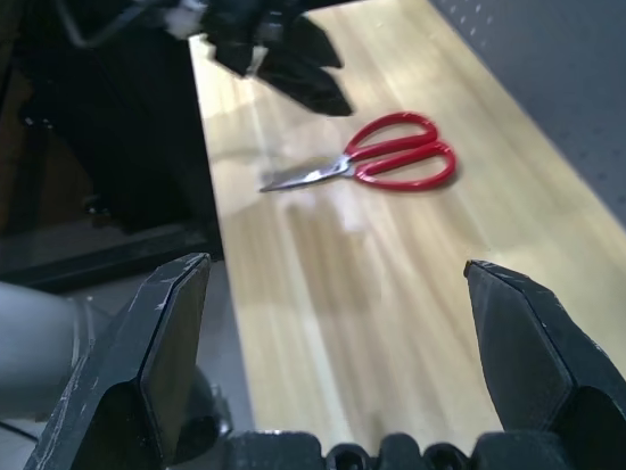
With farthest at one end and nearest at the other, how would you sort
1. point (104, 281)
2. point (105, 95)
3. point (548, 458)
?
point (104, 281) > point (105, 95) > point (548, 458)

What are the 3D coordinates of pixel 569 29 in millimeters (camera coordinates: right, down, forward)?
(194, -156, 349)

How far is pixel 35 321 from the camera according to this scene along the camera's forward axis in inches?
13.16

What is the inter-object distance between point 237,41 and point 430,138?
190 millimetres

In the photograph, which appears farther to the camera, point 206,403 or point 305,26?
point 206,403

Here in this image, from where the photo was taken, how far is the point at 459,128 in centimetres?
41.9

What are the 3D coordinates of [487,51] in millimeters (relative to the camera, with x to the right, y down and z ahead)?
(176, -185, 463)

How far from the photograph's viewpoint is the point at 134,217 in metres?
1.095

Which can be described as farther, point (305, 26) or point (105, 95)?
point (105, 95)

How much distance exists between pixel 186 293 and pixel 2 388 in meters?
0.304

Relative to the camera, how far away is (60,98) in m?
0.802

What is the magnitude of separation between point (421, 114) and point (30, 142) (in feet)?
4.592

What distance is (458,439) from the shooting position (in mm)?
258

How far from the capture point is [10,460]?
905 mm

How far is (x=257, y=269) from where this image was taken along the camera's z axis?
1.107 ft

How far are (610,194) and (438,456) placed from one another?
0.359m

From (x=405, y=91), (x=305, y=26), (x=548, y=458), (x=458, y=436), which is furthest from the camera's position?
(x=405, y=91)

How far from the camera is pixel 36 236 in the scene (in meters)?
1.151

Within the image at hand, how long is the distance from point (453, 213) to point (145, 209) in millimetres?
891

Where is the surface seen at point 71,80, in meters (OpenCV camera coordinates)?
(-0.423, -0.270, 0.778)

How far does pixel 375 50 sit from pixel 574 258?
1.003ft

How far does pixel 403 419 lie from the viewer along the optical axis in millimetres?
266
